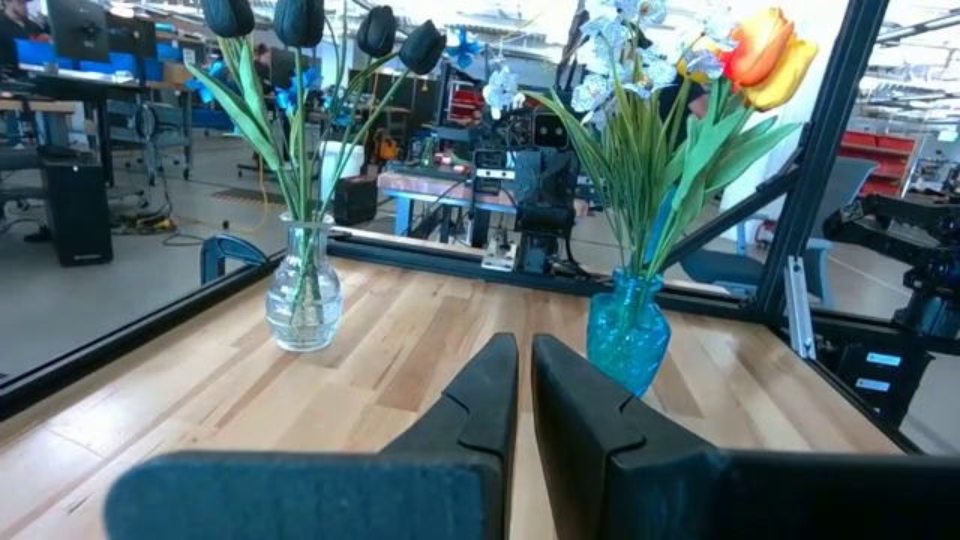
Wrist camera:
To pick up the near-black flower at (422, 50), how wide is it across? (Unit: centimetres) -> 4.3 centimeters
